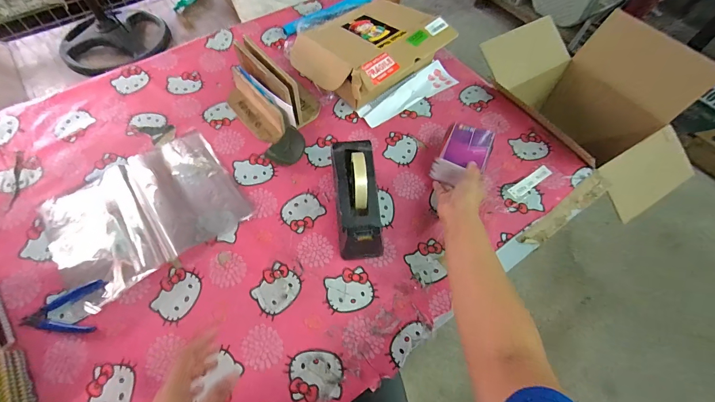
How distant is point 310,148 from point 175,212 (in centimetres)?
29.3

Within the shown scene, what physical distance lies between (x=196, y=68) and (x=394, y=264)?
674 mm

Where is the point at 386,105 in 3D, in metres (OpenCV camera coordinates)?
(0.069, -0.225, 0.765)

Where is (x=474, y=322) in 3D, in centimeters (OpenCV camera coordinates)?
(15.1, 15.7, 41.8)

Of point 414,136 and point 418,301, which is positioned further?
point 414,136

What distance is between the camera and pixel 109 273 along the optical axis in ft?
1.819

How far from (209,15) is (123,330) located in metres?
1.405

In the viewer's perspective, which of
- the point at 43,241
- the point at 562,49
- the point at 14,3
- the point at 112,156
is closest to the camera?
the point at 43,241

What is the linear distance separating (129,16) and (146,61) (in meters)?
0.806

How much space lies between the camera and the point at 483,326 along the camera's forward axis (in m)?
0.408

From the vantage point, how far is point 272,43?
2.784 feet

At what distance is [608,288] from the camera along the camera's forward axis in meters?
1.232

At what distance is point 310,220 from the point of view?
2.053 feet

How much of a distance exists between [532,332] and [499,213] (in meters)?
0.299

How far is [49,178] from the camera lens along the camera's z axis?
2.128ft

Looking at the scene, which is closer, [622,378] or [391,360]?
[391,360]

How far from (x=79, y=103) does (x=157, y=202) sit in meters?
0.344

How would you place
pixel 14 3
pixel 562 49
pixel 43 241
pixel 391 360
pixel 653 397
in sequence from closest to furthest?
pixel 391 360, pixel 43 241, pixel 562 49, pixel 653 397, pixel 14 3

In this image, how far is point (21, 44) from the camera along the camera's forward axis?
1.289 m

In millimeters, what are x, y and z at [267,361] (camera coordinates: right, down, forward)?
(-139, 250, 503)

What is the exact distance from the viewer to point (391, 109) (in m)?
0.761

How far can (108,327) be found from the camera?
1.701 ft
